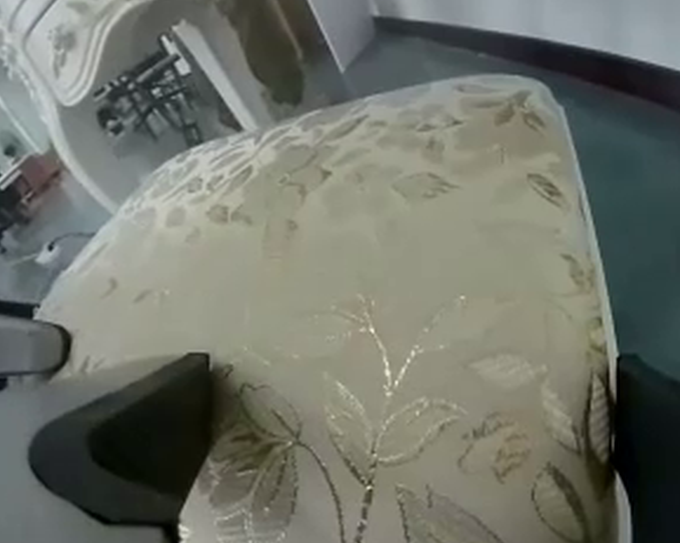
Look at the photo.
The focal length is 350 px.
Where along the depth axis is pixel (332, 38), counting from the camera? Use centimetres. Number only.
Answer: 153.4
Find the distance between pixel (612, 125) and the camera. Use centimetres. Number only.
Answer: 63.1
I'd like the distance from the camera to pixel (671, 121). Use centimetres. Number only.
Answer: 53.8
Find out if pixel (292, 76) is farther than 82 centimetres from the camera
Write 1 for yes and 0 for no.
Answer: 1
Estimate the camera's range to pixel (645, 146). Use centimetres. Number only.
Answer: 55.8
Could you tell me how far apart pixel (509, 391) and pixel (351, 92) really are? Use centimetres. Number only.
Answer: 157.6
